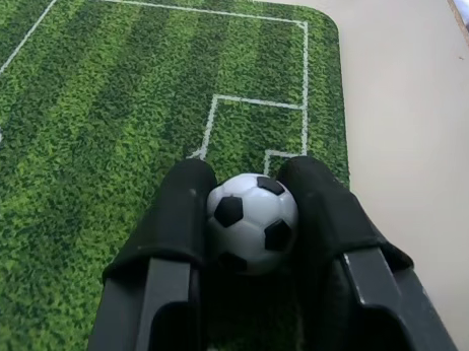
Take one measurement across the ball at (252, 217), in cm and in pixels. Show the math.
Real size ≈ 2.0 cm
Edge pixels: (252, 173), (252, 274)
Size in the image = 274 - 173 = 101 px
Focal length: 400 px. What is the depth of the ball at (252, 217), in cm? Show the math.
Distance = focal length · real size / size in the image = 400 · 2.0 / 101 = 7.9 cm
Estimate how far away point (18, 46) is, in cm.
15.4
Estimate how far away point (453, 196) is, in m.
0.12
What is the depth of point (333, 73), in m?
0.14
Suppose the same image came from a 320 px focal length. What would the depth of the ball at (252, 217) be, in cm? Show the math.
Distance = focal length · real size / size in the image = 320 · 2.0 / 101 = 6.3 cm
